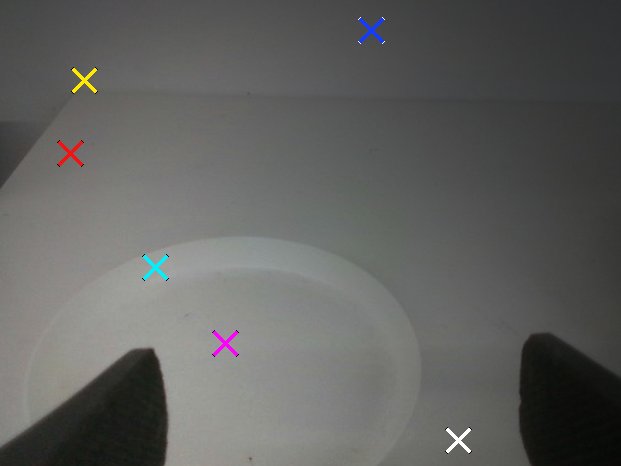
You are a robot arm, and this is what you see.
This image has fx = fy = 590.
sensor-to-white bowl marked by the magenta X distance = 33 cm
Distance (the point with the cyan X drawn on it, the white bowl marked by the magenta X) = 7 cm
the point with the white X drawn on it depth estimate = 28 cm
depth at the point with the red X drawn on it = 52 cm
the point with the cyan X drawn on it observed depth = 37 cm
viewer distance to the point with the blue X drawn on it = 59 cm
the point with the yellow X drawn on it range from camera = 62 cm
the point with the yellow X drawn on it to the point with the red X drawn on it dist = 14 cm
